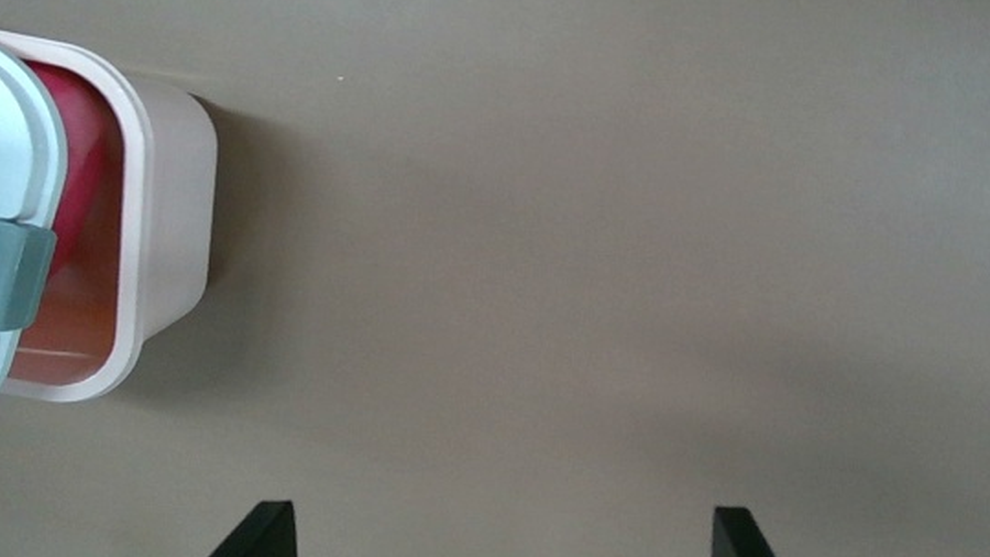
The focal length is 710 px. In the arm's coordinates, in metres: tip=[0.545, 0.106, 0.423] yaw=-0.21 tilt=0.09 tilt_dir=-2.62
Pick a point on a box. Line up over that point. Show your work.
Box: at (160, 226)
Spot straight below the gripper: (573, 250)
Error right in the image ≈ -0.275 m
Error up in the image ≈ 0.035 m
Image right, in the arm's axes = (cos(yaw), sin(yaw)) = (cos(-0.21), sin(-0.21)) = (0.978, -0.208)
Image up, in the arm's axes = (-sin(yaw), cos(yaw)) = (0.208, 0.978)
Move = error right · image right + error up · image up = -0.275 · (0.978, -0.208) + 0.035 · (0.208, 0.978) = (-0.262, 0.091) m
Target = tip + move = (0.545, 0.106) + (-0.262, 0.091) = (0.283, 0.197) m
Distance to move = √((-0.262)² + 0.091²) = 0.277 m
Lined up before the move (within 0.02 m)? 0.277 ≥ 0.02, so no
